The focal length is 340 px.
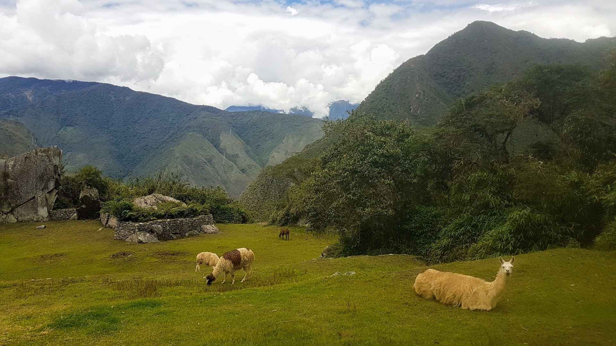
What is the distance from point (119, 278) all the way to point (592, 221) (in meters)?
17.6

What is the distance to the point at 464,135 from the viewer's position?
19.2 m

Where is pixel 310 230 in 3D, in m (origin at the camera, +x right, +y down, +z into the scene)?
(0.13, 3.14, 18.58)

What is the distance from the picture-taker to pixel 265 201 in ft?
189

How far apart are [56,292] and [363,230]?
12.9m

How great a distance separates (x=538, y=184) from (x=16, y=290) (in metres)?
18.5

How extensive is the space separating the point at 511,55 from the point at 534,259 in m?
79.4

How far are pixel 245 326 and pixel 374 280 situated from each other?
15.0 ft

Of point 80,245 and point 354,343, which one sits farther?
point 80,245

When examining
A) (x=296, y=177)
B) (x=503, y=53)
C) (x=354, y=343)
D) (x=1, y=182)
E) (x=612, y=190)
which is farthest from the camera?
(x=503, y=53)

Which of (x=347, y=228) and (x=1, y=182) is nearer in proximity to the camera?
(x=347, y=228)

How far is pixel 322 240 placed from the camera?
23562 millimetres

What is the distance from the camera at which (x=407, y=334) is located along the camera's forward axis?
618cm

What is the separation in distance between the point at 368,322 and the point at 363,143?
11817mm

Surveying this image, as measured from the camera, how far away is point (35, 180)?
2538cm

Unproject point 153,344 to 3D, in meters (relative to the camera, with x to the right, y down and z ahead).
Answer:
(-2.71, 3.01, 5.93)

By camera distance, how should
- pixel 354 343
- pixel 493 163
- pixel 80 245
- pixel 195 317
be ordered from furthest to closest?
pixel 80 245 > pixel 493 163 > pixel 195 317 > pixel 354 343

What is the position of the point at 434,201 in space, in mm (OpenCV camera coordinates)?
(6921, 1584, 18469)

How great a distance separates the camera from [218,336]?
6.12 metres

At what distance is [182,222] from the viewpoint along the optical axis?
23234mm

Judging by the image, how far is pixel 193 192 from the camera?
33031mm

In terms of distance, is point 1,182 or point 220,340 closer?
point 220,340

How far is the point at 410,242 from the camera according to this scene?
1627 cm
